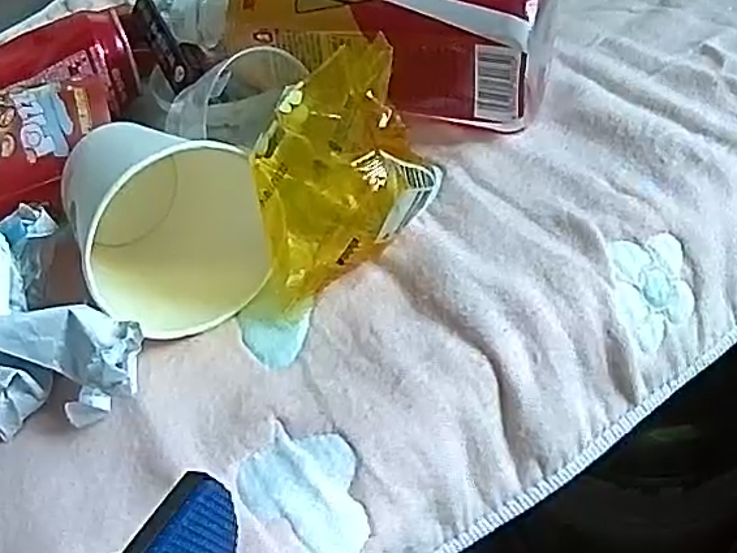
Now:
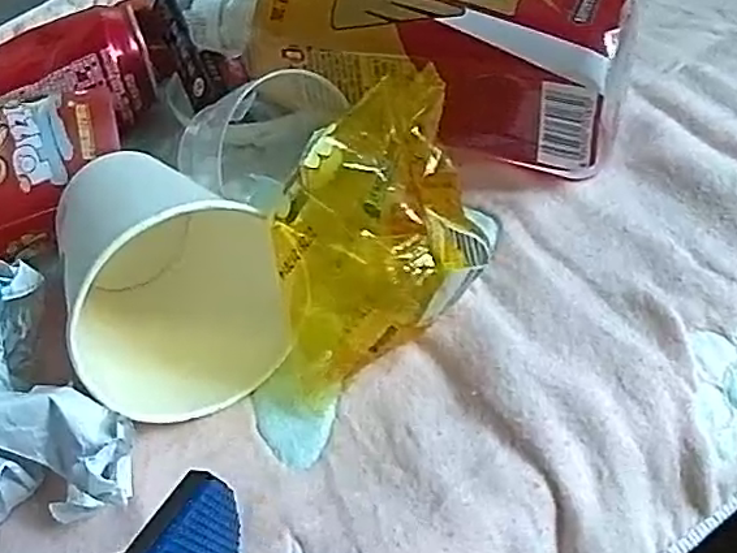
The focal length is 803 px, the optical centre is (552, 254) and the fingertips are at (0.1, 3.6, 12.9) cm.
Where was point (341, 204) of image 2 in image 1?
[310, 141]
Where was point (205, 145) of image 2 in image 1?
[188, 119]
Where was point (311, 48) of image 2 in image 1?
[278, 30]
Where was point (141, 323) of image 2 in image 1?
[141, 266]
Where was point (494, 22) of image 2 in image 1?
out of view
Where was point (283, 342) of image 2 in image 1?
[264, 268]
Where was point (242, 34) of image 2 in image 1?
[217, 27]
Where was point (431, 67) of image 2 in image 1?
[381, 37]
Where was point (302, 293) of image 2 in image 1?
[279, 222]
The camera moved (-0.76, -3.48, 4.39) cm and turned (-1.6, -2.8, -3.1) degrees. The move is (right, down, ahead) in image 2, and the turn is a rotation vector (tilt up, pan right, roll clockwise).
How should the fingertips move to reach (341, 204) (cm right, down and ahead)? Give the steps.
Same point in image 1: (310, 141)
Lens distortion: small
With the camera's turn undone = (310, 141) rotated by (1.6, 2.8, 3.1) degrees = (358, 108)
Shift in y = 108 − 204 = -96 px
Pixels from centre = 108 − 254 = -146 px
Depth = (focal length × move down − pixels from centre × move ahead) ÷ shift = (803 × (-3.48) − (-146) × 4.39) ÷ (-96) = (-2794.44 − (-640.94)) ÷ (-96) = -2153.5 ÷ (-96) = 22.4 cm
Right of the camera = (x − centre x) × depth ÷ focal length = (341 − 552) × 22.4 ÷ 803 = -5.9 cm
Down from the camera = (y − centre y) × depth ÷ focal length = (204 − 254) × 22.4 ÷ 803 = -1.4 cm
From the fingertips = (right, down, depth) − fingertips = (-5.9, -1.4, 22.4) − (0.1, 3.6, 12.9) = (-6.0, -5.0, 9.5) cm
Would the fingertips close on that exact spot? no
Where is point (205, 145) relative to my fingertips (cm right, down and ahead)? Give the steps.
Same point in image 1: (188, 119)
Lens distortion: too large to triangulate
Depth by eye ≈ 26.5 cm
Right of the camera ≈ -12.3 cm
Down from the camera ≈ -3.9 cm
From the fingertips = (right, down, depth) − fingertips = (-12.3, -3.9, 26.5) − (0.1, 3.6, 12.9) = (-12.4, -7.5, 13.6) cm
Would the fingertips close on that exact spot? no
